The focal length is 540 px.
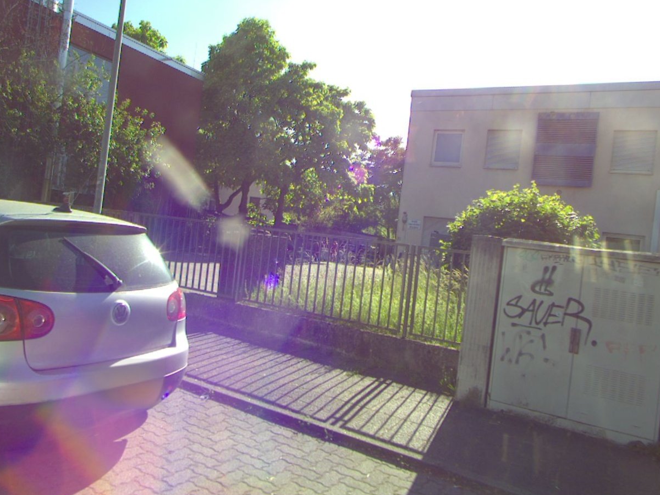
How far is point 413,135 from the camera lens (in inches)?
946

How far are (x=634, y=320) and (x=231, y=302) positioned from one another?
490cm

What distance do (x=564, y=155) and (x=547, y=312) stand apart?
702 inches

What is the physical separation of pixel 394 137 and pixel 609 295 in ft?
148

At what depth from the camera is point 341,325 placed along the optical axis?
6826 millimetres

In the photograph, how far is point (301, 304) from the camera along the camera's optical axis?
23.9ft

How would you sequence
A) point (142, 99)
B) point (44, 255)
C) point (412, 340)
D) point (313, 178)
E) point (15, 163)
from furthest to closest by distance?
point (313, 178)
point (142, 99)
point (15, 163)
point (412, 340)
point (44, 255)

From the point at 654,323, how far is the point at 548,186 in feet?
58.7

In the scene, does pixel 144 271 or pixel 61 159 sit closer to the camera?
pixel 144 271

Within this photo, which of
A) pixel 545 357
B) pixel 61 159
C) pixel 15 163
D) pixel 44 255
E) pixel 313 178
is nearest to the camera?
pixel 44 255

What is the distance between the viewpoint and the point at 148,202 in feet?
70.0

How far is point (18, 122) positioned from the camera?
52.5 feet

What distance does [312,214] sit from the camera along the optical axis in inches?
1445

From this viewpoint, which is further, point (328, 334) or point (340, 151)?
point (340, 151)

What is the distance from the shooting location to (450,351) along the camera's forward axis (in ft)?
20.0

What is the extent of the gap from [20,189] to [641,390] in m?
20.8

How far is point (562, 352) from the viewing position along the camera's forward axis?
4968 millimetres

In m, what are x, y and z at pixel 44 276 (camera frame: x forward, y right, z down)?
(2.86, -1.55, 0.15)

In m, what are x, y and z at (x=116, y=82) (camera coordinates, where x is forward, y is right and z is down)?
(8.81, -3.56, -2.66)

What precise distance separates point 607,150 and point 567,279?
58.7ft

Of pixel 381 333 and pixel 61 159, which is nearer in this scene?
pixel 381 333

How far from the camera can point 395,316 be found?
6.97 metres

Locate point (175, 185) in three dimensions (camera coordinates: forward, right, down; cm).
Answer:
(2687, -780, -300)
